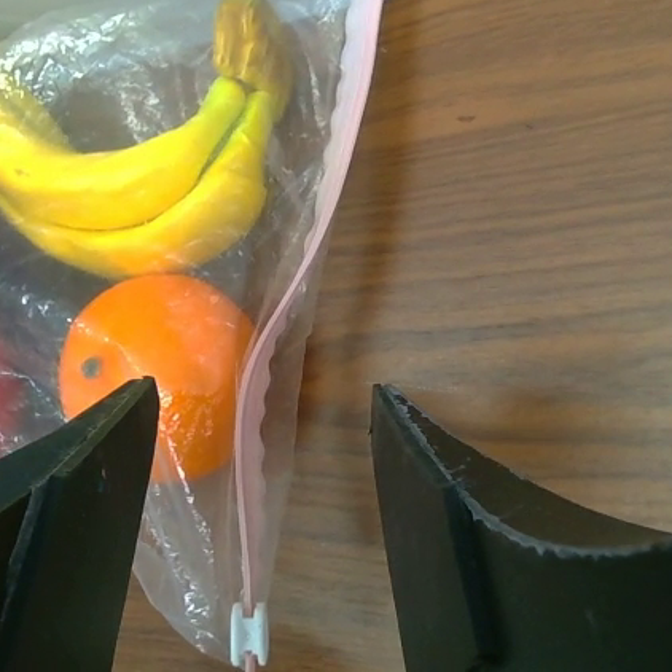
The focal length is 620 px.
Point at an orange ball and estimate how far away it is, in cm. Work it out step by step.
Position in the image: (168, 328)
Edges: (61, 360), (234, 389)
Size in the image = sqrt((234 - 61)^2 + (389 - 360)^2) = 175 px
Physical size ≈ 6.1 cm
Depth = focal length * physical size / size in the image = 620 * 6.1 / 175 = 21.6 cm
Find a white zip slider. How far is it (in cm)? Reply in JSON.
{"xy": [249, 631], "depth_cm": 18.6}
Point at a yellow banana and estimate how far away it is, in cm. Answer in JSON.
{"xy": [225, 203], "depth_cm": 23.2}
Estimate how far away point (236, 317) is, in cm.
21.9
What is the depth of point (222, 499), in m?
0.201
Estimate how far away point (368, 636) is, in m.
0.222
